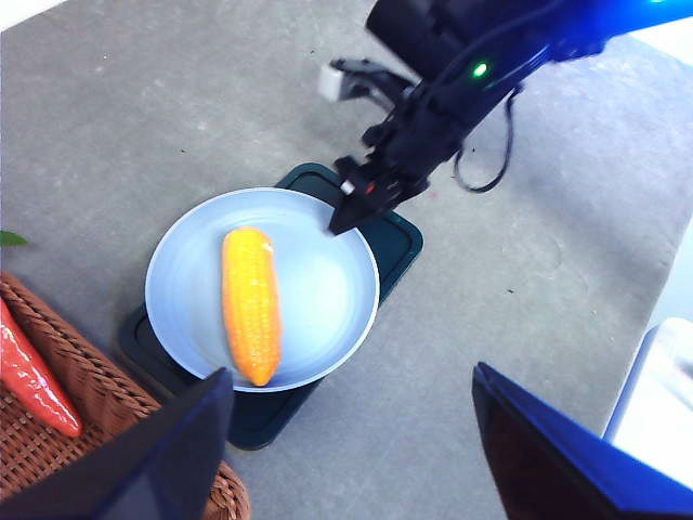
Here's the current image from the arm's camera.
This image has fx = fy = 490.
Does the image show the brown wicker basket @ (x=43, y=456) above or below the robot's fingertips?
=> Below
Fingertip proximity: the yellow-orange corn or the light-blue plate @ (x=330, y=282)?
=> The yellow-orange corn
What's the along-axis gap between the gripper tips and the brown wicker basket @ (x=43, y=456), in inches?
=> 7 in
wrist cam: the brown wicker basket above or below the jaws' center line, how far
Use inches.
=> Down 7 in
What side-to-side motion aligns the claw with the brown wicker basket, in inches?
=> Left 9 in
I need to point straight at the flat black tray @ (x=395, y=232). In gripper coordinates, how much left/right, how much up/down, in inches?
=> Right 2 in / down 3 in
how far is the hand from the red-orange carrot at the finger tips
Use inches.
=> 13 in
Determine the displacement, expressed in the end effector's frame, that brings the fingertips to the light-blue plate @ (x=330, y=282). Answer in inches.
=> Left 1 in / down 4 in / forward 13 in
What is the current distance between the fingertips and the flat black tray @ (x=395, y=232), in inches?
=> 16 in
